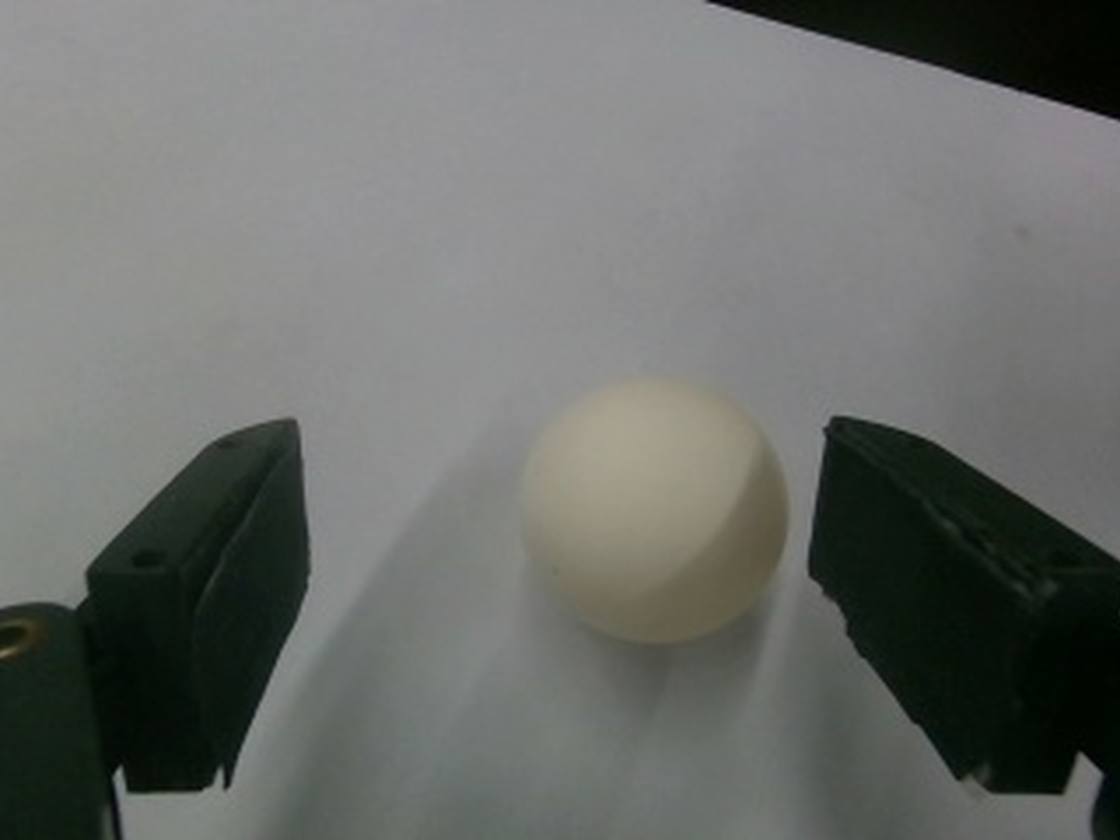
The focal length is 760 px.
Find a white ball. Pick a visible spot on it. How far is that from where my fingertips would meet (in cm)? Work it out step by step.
Where the fingertips would meet: pixel (548, 470), depth ≈ 11.4 cm
White ball: pixel (656, 488), depth ≈ 10.0 cm
Ahead = object depth - fingertip depth = 10.0 - 11.4 = -1.4 cm
Right of the fingertips ≈ 1.3 cm
Down from the fingertips ≈ 0.1 cm
Distance = √(ahead² + right² + down²) = √((-1.4)² + 1.3² + 0.1²) = 1.9 cm
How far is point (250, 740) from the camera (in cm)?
11.1
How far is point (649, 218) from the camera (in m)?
0.195
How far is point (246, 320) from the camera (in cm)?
16.3
